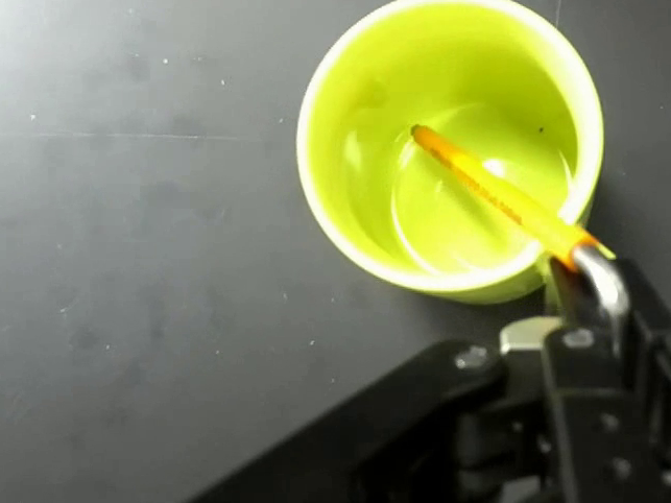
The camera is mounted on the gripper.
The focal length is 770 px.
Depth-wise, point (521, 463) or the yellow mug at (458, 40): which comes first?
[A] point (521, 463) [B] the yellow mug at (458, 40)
[A]
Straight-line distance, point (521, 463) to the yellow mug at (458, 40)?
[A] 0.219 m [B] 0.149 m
[B]
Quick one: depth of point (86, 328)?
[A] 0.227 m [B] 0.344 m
[B]
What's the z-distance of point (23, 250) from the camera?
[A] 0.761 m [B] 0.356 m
[B]
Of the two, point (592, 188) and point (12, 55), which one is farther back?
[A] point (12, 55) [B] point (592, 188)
[A]
